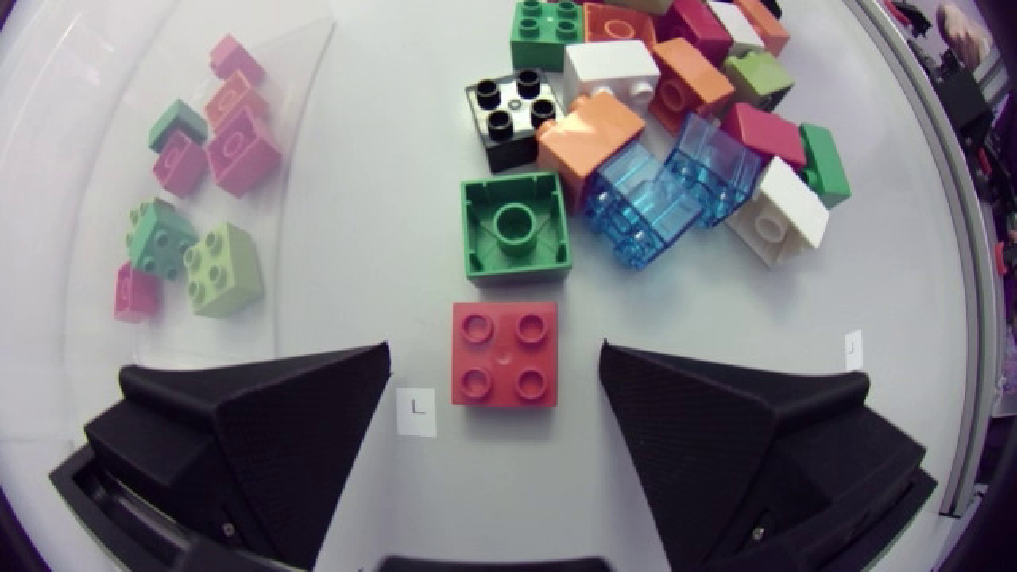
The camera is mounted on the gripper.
Query: teleop here, will the red brick seen at (504,353) fit between the pads at 2 cm open? Return a boolean.
Result: false
Query: What distance separates the green brick seen at (512,226) from the camera? No need to be exact.
Result: 12 cm
Query: Can you estimate how far the green brick seen at (512,226) is from the red brick seen at (504,353)? No need to be exact.
Result: 4 cm
Query: depth of the red brick seen at (504,353)
No need to be exact.
Result: 10 cm
